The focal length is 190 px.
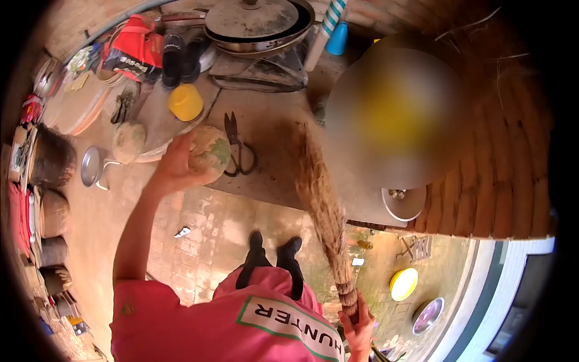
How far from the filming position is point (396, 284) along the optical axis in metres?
1.112

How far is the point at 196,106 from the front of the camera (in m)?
0.471

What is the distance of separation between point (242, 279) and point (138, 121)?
61.6cm

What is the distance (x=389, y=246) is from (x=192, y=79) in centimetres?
175.0

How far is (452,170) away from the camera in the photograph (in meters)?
0.357

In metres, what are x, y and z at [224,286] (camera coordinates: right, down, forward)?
(-0.155, 0.320, 0.434)

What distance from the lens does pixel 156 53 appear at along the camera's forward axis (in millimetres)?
436

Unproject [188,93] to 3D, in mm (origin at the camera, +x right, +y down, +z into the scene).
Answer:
(-249, -218, 429)

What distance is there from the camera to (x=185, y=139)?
0.351 metres

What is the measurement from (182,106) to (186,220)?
3.445 ft

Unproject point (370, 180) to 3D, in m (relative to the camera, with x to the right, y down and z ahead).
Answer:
(0.264, 0.021, 0.494)

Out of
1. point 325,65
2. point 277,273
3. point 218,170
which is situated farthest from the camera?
point 325,65

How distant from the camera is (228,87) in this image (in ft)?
1.742

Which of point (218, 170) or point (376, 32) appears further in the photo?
point (376, 32)

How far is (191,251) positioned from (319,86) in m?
1.336

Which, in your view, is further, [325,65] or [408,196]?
[325,65]

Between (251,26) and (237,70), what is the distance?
14.5cm

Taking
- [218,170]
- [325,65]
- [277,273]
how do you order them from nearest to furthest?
[218,170] < [277,273] < [325,65]

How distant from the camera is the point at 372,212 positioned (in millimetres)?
485

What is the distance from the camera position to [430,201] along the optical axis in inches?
15.89

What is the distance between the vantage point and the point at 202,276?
1162mm

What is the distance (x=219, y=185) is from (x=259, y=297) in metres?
0.306
